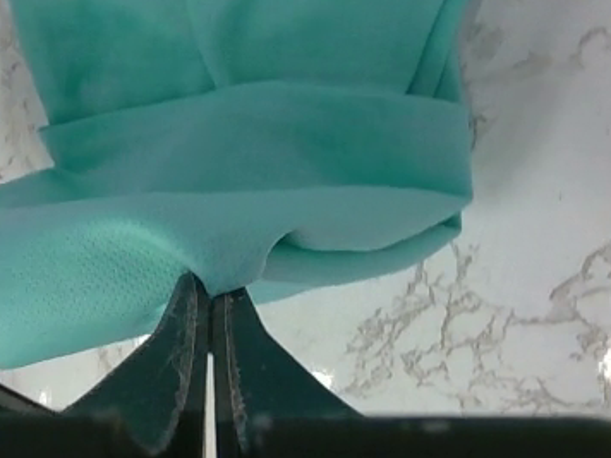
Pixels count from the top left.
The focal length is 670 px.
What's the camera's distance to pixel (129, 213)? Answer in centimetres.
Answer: ~14.5 centimetres
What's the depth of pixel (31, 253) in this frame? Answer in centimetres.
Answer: ~15.9 centimetres
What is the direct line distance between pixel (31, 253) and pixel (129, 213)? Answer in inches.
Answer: ~1.3 inches
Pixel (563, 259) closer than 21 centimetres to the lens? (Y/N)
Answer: N
